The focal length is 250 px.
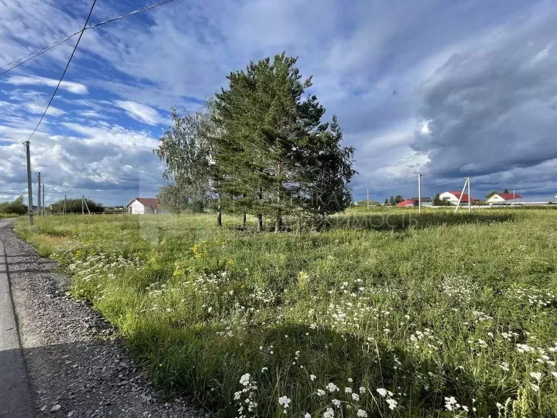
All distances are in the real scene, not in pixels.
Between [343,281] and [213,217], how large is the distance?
806 inches

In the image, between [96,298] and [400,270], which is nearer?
[96,298]

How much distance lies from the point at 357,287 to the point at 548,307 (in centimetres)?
313

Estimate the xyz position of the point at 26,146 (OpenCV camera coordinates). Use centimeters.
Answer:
(-2096, -524, 2042)

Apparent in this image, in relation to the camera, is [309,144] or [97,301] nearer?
[97,301]

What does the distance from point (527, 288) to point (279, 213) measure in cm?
986

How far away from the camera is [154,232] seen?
12.8 meters

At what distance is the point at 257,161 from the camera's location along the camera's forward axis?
1329 cm

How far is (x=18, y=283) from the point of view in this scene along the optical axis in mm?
5551

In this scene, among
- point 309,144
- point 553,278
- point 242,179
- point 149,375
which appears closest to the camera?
point 149,375

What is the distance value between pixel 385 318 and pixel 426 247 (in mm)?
5783

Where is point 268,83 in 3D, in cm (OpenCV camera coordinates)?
(-55, -686, 1336)

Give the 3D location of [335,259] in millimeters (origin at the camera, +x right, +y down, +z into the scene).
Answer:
(1665, 1474, 7180)

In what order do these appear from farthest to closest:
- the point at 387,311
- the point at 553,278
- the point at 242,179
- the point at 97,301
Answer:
the point at 242,179
the point at 553,278
the point at 97,301
the point at 387,311

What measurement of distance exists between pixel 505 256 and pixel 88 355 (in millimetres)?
9513

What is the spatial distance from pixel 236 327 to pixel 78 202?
76027 millimetres

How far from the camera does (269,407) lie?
201 cm

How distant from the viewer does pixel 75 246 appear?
819 centimetres

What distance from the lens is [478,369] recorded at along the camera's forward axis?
8.10 feet

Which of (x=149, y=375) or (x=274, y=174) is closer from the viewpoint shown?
(x=149, y=375)

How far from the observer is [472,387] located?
2.39m

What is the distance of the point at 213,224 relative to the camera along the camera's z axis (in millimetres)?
19203

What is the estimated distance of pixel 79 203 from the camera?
199 feet
